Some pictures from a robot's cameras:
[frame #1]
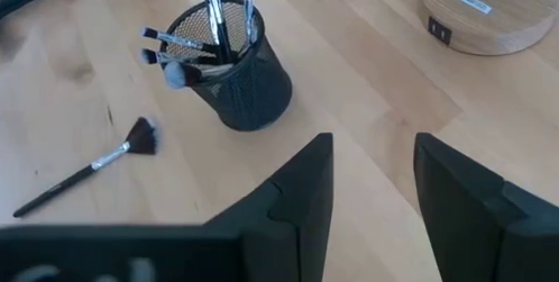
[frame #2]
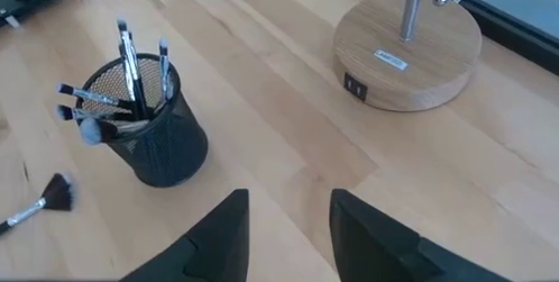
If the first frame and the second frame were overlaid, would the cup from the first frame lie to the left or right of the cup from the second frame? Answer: Right
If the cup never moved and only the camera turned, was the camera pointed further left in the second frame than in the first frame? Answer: No
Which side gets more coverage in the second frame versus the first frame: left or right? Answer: Right
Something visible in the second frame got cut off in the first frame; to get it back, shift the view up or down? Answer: Up
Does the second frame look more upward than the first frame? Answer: Yes
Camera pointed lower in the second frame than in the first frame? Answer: No
